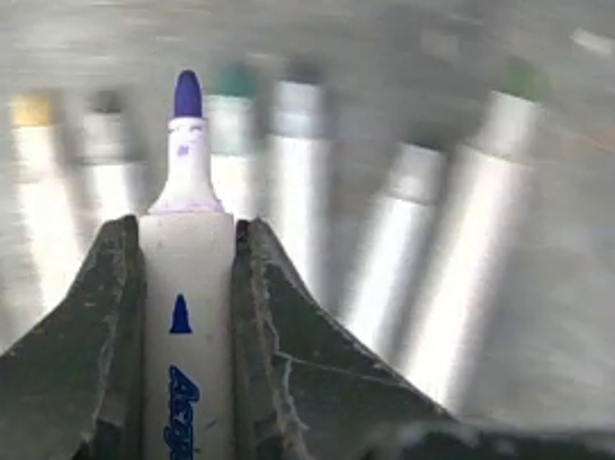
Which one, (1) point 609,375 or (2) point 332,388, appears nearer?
(2) point 332,388

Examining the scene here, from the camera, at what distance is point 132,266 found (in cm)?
11.9

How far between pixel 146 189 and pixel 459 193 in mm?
74

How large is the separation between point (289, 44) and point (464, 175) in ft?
0.163

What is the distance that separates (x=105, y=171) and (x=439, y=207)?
80 mm

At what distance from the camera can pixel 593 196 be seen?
0.739ft

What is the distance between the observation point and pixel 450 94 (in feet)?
0.731

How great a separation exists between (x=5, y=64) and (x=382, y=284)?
10.6 centimetres

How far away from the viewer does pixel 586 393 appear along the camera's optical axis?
0.238m

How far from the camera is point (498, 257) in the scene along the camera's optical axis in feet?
0.757

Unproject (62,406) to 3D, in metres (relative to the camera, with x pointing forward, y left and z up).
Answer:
(0.080, 0.020, -0.014)

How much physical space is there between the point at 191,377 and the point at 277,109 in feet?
0.427

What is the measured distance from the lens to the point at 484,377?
240 millimetres

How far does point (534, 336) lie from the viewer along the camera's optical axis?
23.5cm

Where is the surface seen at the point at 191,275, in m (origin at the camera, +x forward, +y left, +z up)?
(0.120, 0.014, -0.005)

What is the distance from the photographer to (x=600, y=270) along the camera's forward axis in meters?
0.230

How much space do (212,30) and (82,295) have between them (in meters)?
0.128

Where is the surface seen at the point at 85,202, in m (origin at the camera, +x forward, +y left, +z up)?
(0.240, 0.055, 0.007)

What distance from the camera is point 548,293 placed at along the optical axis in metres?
0.232
